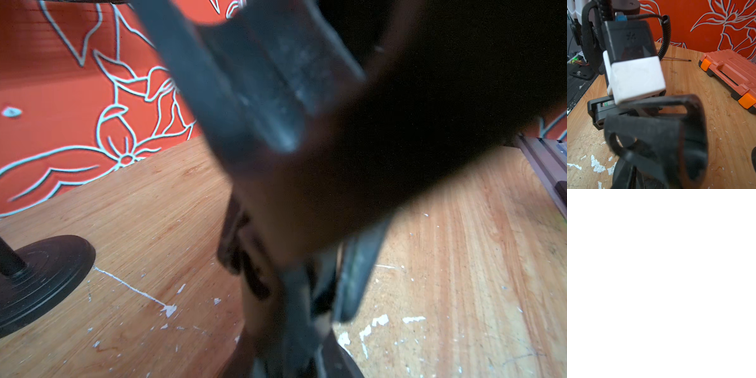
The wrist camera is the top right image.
(1) Is the orange tool case at x=740, y=82 on the left or right of the gripper as seen in the photo?
Solution: right
(2) Would a 0.4 m advance of the TCP along its approach vector fall short of the orange tool case at x=740, y=82? (Y/N)
Solution: N.
